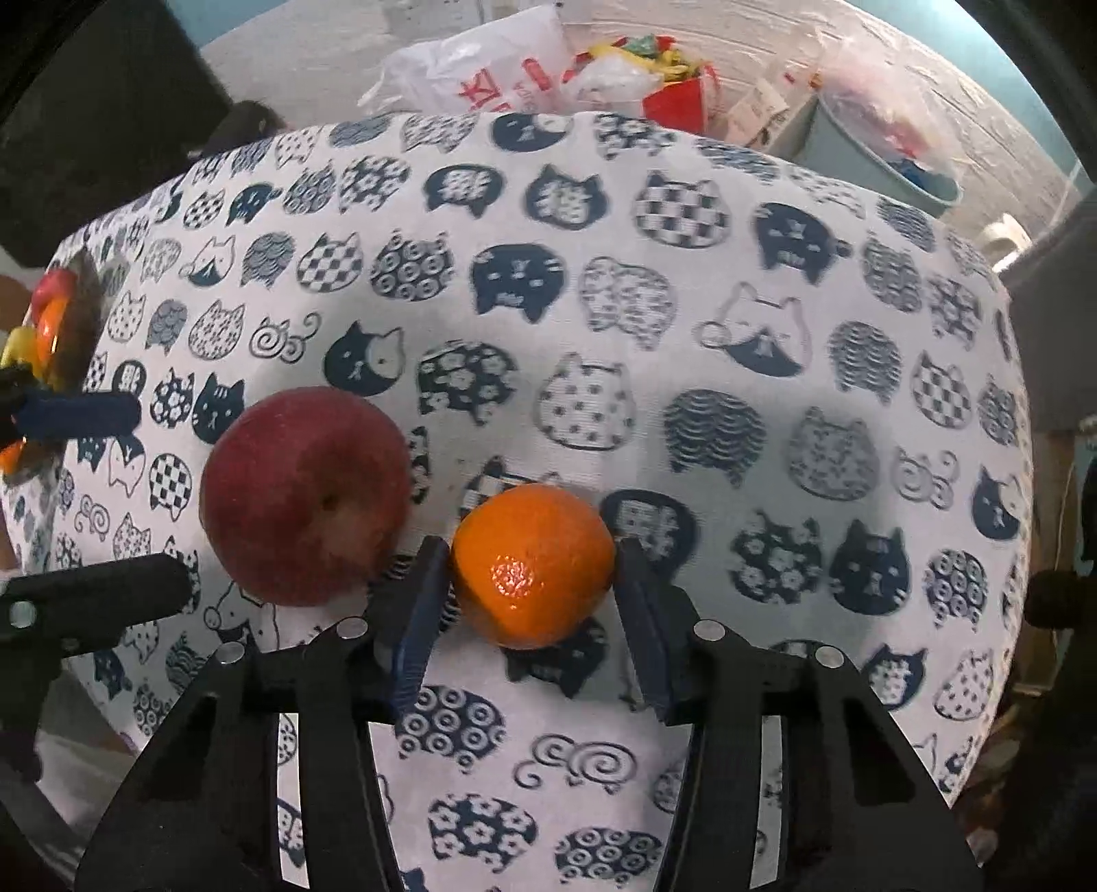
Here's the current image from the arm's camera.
Is the red apple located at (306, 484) closer to the image's right edge than to its left edge?

no

Suppose the small orange located at (535, 549) was accidentally set down in the red apple's spot. To return it, should it go right or left in this view?

right

